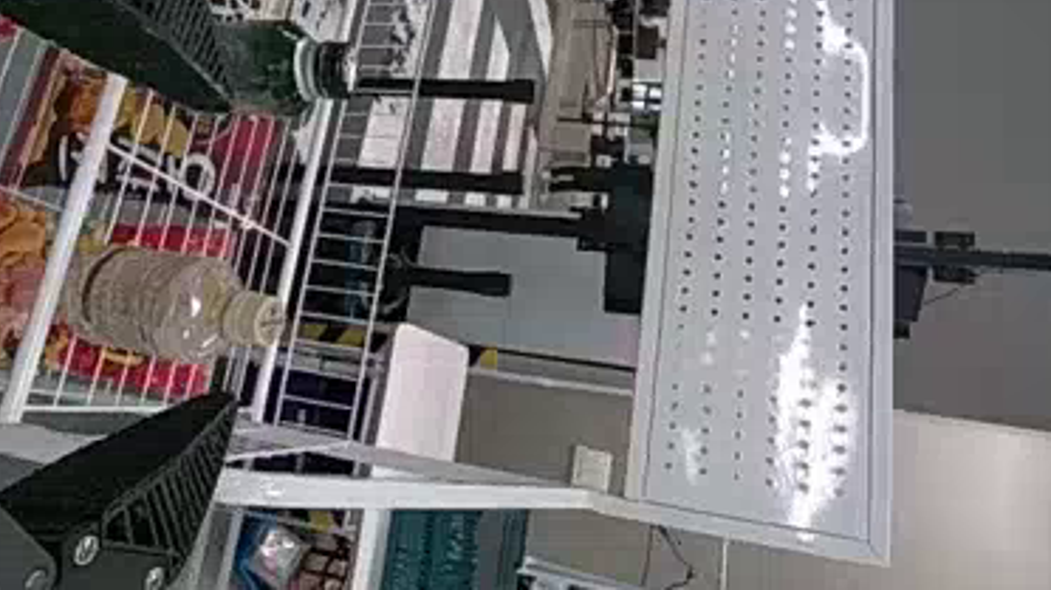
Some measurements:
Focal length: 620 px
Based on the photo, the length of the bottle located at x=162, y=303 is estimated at 129 millimeters.
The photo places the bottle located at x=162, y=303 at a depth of 341 millimeters.
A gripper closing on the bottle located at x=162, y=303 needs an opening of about 58 millimeters.
